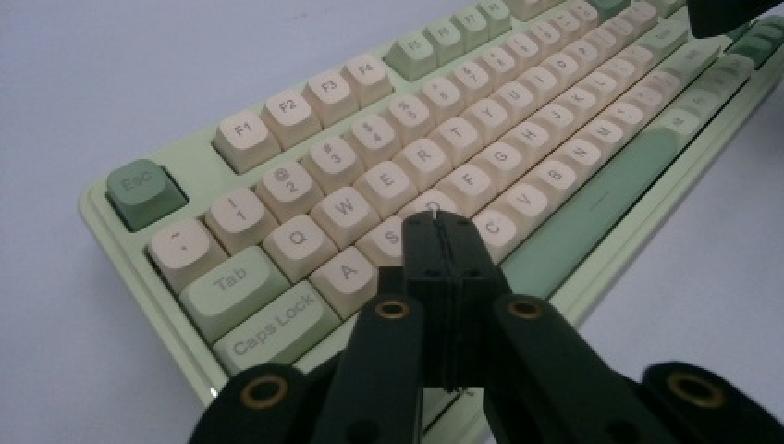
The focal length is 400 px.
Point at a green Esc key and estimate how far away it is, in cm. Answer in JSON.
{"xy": [145, 197], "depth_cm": 12.5}
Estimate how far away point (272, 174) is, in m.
0.135
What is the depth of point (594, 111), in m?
0.180
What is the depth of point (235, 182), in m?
0.141
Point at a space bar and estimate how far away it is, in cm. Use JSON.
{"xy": [537, 267], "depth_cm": 13.2}
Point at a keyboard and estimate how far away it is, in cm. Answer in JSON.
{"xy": [540, 117], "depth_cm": 17.1}
